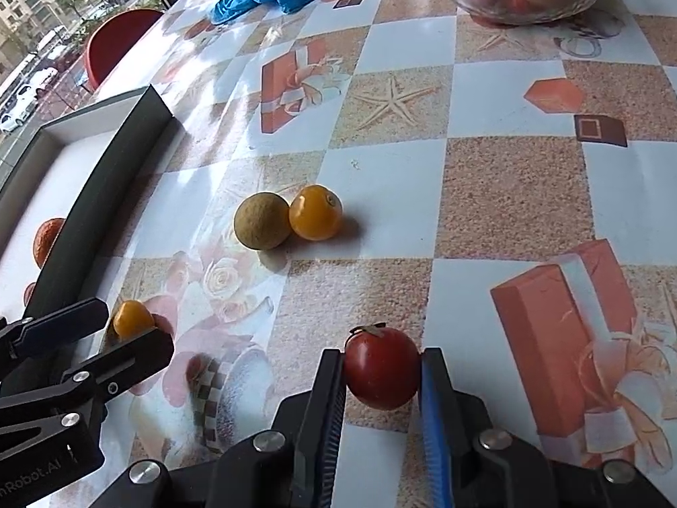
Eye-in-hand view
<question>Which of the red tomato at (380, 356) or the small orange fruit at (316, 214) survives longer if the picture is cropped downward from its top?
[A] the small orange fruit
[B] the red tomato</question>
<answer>[B]</answer>
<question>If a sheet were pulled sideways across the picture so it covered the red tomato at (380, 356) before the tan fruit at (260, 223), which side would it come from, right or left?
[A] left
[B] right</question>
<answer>[B]</answer>
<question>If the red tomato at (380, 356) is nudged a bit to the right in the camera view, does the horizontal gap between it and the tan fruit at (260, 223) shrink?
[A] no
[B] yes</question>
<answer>[A]</answer>
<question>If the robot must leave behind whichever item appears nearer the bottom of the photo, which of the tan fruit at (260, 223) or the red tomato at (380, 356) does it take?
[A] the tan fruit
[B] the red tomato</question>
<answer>[A]</answer>
